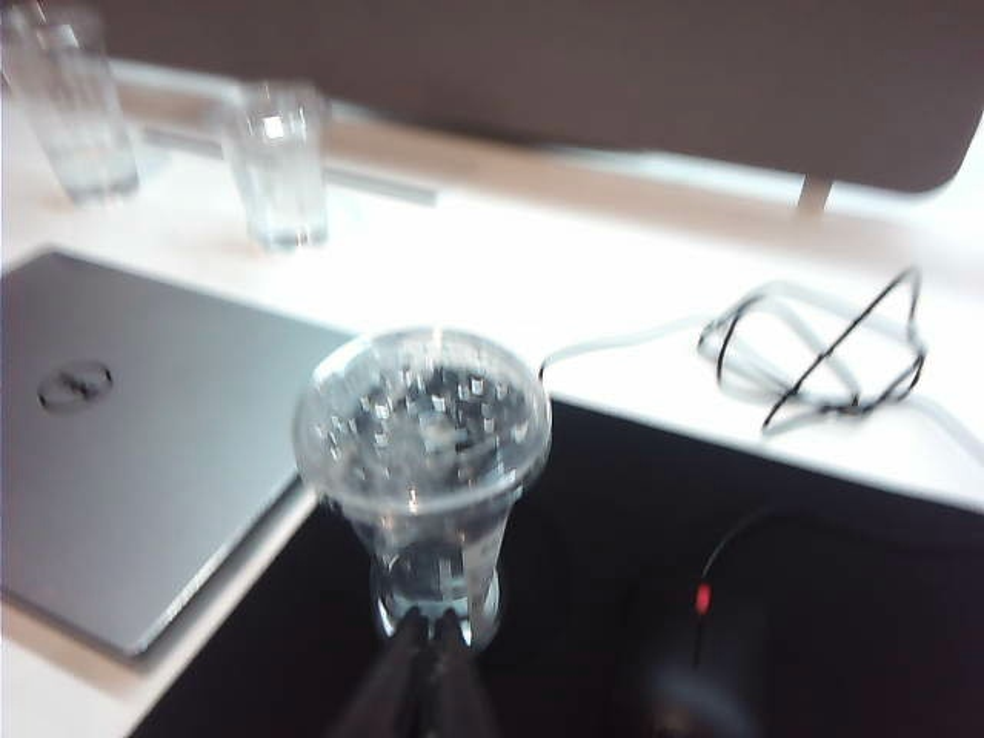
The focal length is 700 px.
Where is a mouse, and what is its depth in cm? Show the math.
Pixel: (692, 654)
Edges: (618, 659), (763, 659)
Span in the image = 763 - 618 = 145 px
Physical span: about 5.9 cm
Depth = focal length * physical span / span in the image = 700 * 5.9 / 145 = 28.5 cm
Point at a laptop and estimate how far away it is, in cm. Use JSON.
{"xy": [151, 391], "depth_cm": 42.3}
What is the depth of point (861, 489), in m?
0.383
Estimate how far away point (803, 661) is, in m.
0.308
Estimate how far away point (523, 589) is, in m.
0.334
